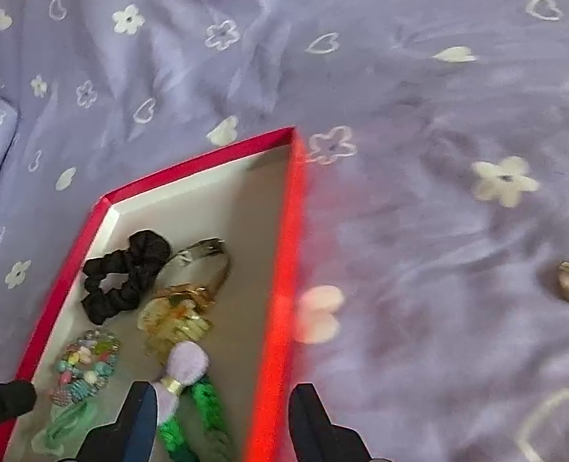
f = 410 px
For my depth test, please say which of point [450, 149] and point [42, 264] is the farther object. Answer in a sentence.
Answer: In this photo, of point [450, 149] and point [42, 264], the more distant one is point [42, 264].
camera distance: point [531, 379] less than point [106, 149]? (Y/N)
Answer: Y
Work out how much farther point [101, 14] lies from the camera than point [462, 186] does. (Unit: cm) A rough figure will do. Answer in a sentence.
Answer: Point [101, 14] is more remote from the camera than point [462, 186] by 24 cm.
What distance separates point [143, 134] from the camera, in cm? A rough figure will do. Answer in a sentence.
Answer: Along the camera's viewing axis, point [143, 134] is 47 cm out.
